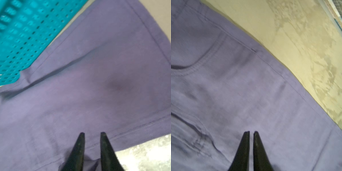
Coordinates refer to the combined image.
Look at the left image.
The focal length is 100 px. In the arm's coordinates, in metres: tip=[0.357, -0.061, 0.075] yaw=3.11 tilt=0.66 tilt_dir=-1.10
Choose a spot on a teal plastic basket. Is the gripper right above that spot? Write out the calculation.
Teal plastic basket: at (2, 44)
Spot straight below the gripper: (106, 123)
Offset right in the picture ≈ -0.120 m
Offset up in the picture ≈ 0.101 m
Picture right, in the arm's axes = (cos(yaw), sin(yaw)) = (cos(3.11), sin(3.11)) = (-1.000, 0.032)
Picture up, in the arm's axes = (-sin(yaw), cos(yaw)) = (-0.032, -1.000)
Move = offset right × picture right + offset up × picture up = -0.120 × (-1.000, 0.032) + 0.101 × (-0.032, -1.000) = (0.117, -0.105) m
Target = tip + move = (0.357, -0.061) + (0.117, -0.105) = (0.474, -0.166) m
Length of the move = √(0.117² + (-0.105)²) = 0.157 m
Lined up (within 0.02 m)? 0.157 ≥ 0.02, so no
